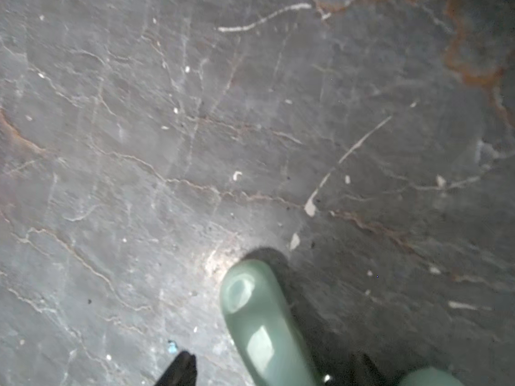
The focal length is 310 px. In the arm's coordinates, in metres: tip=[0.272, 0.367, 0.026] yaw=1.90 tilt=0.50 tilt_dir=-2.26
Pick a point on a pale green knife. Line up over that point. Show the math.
Pale green knife: at (256, 319)
Going straight down, the gripper lands at: (281, 357)
Error right in the image ≈ -0.008 m
Error up in the image ≈ 0.010 m
Image right, in the arm's axes = (cos(yaw), sin(yaw)) = (cos(1.90), sin(1.90)) = (-0.323, 0.946)
Image up, in the arm's axes = (-sin(yaw), cos(yaw)) = (-0.946, -0.323)
Move = error right · image right + error up · image up = -0.008 · (-0.323, 0.946) + 0.010 · (-0.946, -0.323) = (-0.007, -0.011) m
Goal = tip + move = (0.272, 0.367) + (-0.007, -0.011) = (0.265, 0.356) m
Distance to move = √((-0.007)² + (-0.011)²) = 0.013 m
Lined up already (within 0.02 m)? 0.013 < 0.02, so yes
